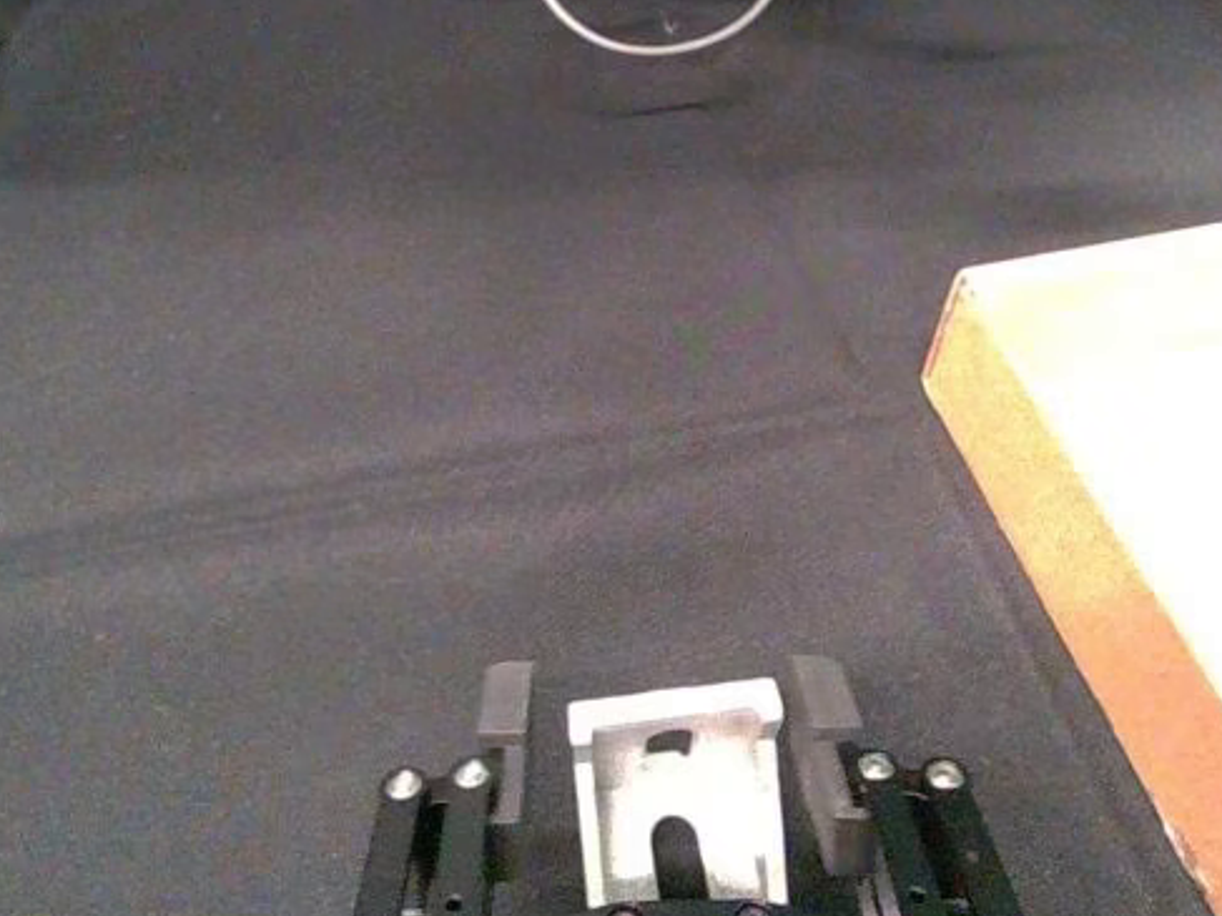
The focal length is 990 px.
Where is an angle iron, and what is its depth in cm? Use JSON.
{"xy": [668, 784], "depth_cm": 18.4}
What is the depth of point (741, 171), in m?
0.314
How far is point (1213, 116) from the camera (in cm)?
33.6
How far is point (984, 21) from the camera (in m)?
0.371
